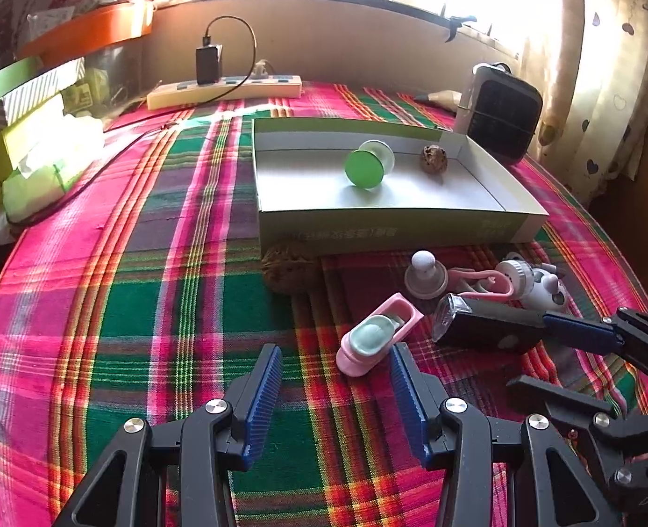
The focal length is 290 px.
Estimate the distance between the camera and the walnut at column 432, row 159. 25.2 cm
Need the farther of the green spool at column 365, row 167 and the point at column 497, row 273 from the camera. the green spool at column 365, row 167
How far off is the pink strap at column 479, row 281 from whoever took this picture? 15.9 cm
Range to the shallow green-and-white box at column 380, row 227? 16.3 cm
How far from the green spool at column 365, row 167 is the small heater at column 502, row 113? 24.4 cm
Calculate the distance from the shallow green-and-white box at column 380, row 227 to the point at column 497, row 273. 8.2 cm
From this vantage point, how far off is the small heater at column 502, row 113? 28.7 cm
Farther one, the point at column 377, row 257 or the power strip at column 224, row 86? the power strip at column 224, row 86
